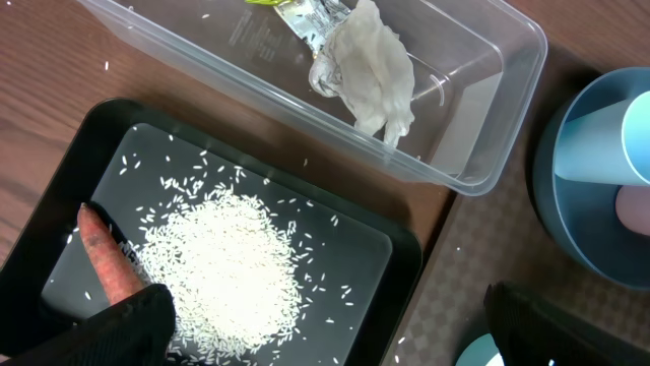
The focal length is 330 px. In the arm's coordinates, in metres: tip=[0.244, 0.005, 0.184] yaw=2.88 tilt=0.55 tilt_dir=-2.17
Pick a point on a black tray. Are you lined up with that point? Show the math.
Black tray: pixel (369, 257)
Going straight down, the gripper lands at: (281, 234)
Error right in the image ≈ 0.078 m
Error up in the image ≈ -0.021 m
Image right, in the arm's axes = (cos(yaw), sin(yaw)) = (cos(2.88), sin(2.88)) = (-0.966, 0.259)
Image up, in the arm's axes = (-sin(yaw), cos(yaw)) = (-0.259, -0.966)
Move = error right · image right + error up · image up = 0.078 · (-0.966, 0.259) + (-0.021) · (-0.259, -0.966) = (-0.070, 0.040) m
New position = tip + move = (0.244, 0.005) + (-0.070, 0.040) = (0.174, 0.045) m
Length of the move = √((-0.070)² + 0.040²) = 0.081 m
Lined up (within 0.02 m)? 0.081 ≥ 0.02, so no
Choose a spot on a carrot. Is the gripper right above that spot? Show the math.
Carrot: pixel (120, 281)
Going straight down, the gripper lands at: (281, 234)
Error right in the image ≈ -0.120 m
Error up in the image ≈ -0.032 m
Image right, in the arm's axes = (cos(yaw), sin(yaw)) = (cos(2.88), sin(2.88)) = (-0.966, 0.259)
Image up, in the arm's axes = (-sin(yaw), cos(yaw)) = (-0.259, -0.966)
Move = error right · image right + error up · image up = -0.120 · (-0.966, 0.259) + (-0.032) · (-0.259, -0.966) = (0.124, 0.000) m
New position = tip + move = (0.244, 0.005) + (0.124, 0.000) = (0.368, 0.005) m
Length of the move = √(0.124² + 0.000²) = 0.124 m
Lined up (within 0.02 m)? 0.124 ≥ 0.02, so no
